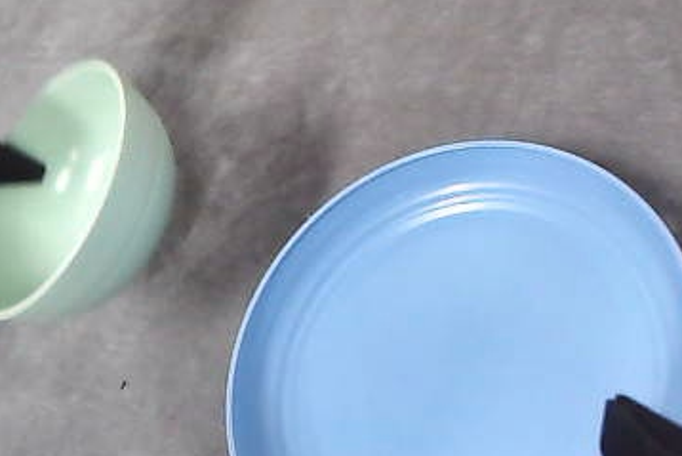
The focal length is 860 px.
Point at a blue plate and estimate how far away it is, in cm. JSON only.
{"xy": [442, 334], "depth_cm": 36.5}
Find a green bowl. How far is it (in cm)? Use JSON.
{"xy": [52, 245], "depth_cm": 48.0}
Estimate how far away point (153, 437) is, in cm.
43.0
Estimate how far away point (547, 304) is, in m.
0.348
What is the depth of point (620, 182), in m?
0.331
